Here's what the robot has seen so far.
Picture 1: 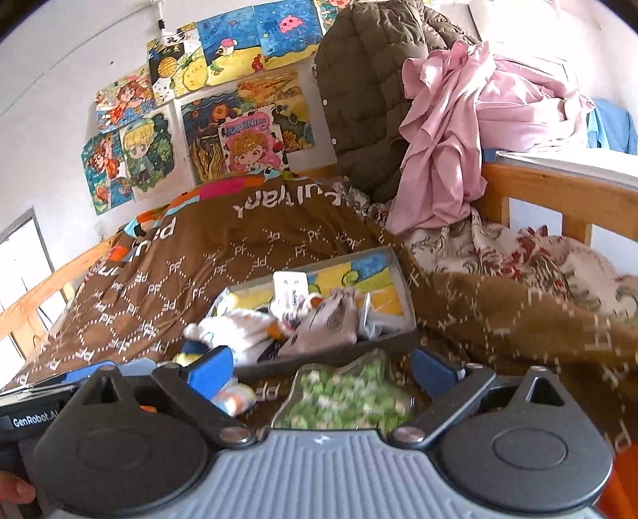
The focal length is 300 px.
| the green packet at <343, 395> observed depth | 0.273 m |
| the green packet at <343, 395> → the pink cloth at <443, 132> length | 0.481 m |
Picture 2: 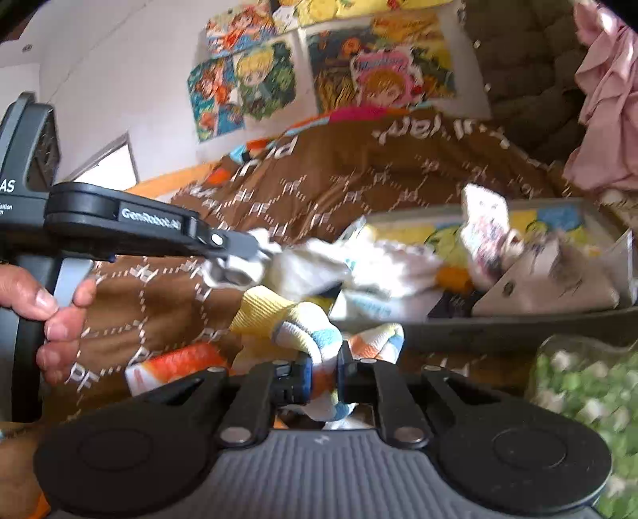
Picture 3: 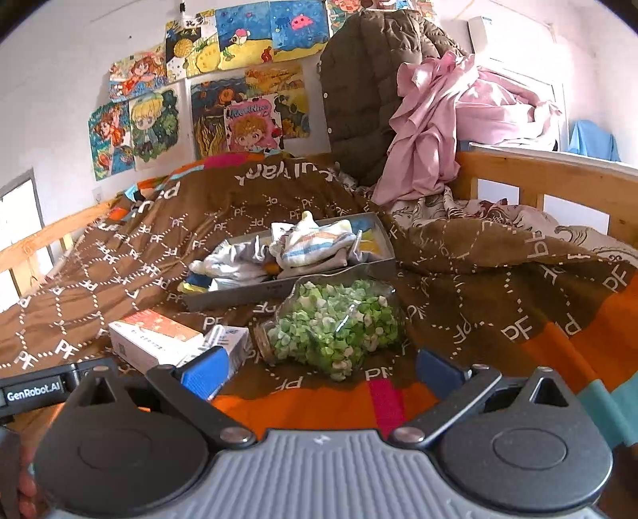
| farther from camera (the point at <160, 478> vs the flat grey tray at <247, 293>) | the flat grey tray at <247, 293> |
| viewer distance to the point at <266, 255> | 0.508 m |
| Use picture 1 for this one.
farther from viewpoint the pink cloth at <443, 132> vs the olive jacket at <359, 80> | the olive jacket |
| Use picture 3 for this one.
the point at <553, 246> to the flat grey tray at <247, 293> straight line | 0.414 m |
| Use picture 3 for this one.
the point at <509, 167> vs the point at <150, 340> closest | the point at <150, 340> |
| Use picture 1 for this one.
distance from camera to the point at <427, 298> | 0.405 m |
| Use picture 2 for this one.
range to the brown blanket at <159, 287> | 0.335 m |
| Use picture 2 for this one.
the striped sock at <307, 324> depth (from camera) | 0.135 m |
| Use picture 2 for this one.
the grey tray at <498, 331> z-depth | 0.174 m |
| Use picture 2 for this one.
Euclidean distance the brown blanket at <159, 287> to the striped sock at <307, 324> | 0.282 m |
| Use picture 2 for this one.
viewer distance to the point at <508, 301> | 0.176 m |
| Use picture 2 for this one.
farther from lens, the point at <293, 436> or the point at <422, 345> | the point at <422, 345> |
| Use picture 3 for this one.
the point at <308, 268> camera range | 0.426 m |
